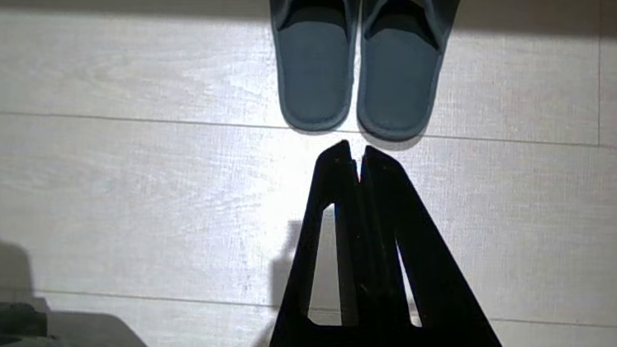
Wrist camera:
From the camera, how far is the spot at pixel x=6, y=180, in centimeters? around 60.4 centimetres
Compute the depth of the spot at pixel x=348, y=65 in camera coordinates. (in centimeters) around 59.4 centimetres
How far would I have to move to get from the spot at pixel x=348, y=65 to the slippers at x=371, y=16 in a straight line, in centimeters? around 5.8 centimetres
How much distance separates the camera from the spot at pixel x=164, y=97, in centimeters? around 60.8 centimetres
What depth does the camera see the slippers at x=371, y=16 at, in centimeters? around 56.6 centimetres
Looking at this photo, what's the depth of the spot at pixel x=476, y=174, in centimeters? around 58.8 centimetres
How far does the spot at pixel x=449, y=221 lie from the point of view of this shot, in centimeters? around 58.4 centimetres
